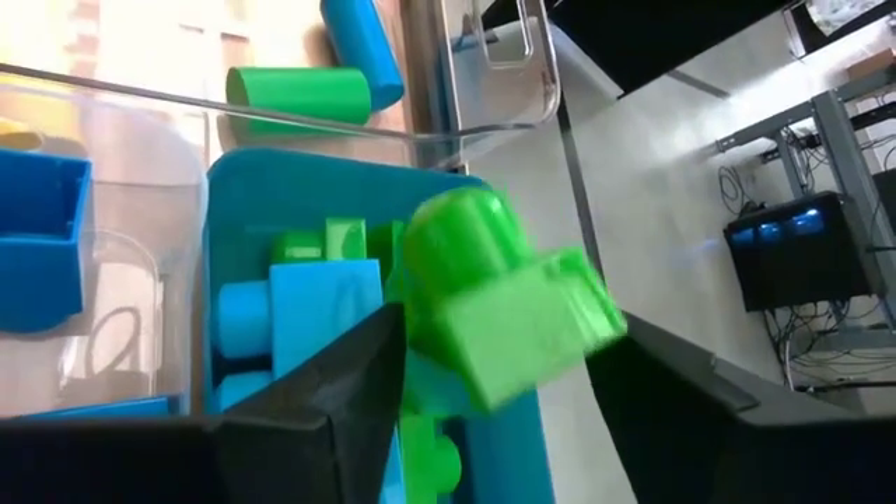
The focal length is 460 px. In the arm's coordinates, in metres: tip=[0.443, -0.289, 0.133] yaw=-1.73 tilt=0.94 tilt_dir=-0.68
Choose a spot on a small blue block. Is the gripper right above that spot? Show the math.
Small blue block: at (325, 293)
Spot straight below the gripper: (311, 387)
Error right in the picture ≈ -0.020 m (measured in the arm's xy plane; from this camera angle, the point appears right of the landing spot)
Error up in the picture ≈ 0.023 m
Picture right, in the arm's axes = (cos(yaw), sin(yaw)) = (cos(-1.73), sin(-1.73)) = (-0.159, -0.987)
Picture up, in the arm's axes = (-sin(yaw), cos(yaw)) = (0.987, -0.159)
Move = error right × picture right + error up × picture up = -0.020 × (-0.159, -0.987) + 0.023 × (0.987, -0.159) = (0.026, 0.016) m
New position = tip + move = (0.443, -0.289) + (0.026, 0.016) = (0.469, -0.273) m
Distance to move = √(0.026² + 0.016²) = 0.031 m
Lined up (within 0.02 m)? 0.031 ≥ 0.02, so no
